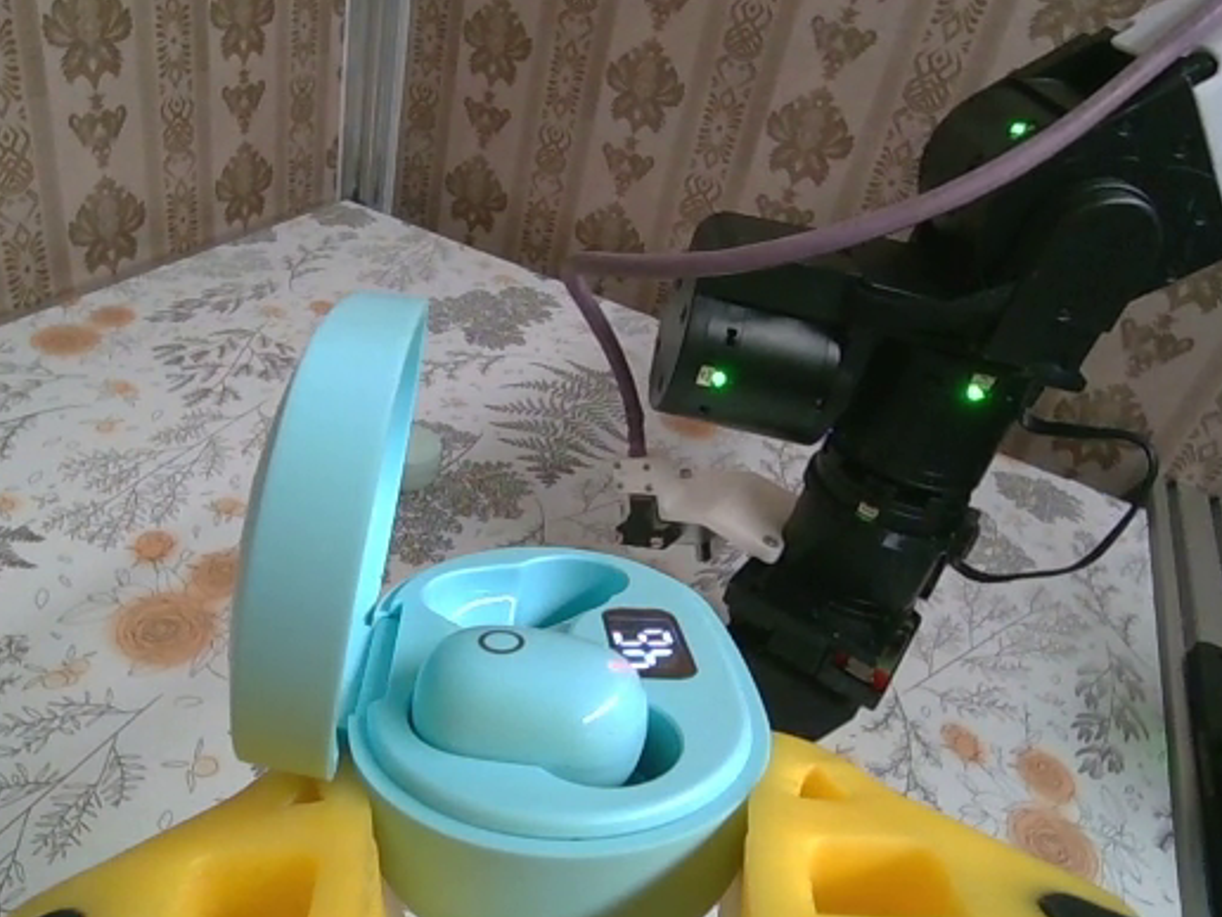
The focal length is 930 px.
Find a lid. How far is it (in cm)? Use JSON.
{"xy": [325, 494], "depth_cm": 6.4}
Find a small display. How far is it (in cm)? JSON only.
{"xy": [645, 636], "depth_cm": 9.9}
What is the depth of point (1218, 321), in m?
0.628
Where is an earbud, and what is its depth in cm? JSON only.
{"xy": [541, 697], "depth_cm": 7.7}
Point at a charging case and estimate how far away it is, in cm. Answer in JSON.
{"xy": [536, 868], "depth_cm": 7.0}
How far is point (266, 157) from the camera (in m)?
0.798
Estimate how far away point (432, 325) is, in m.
0.684
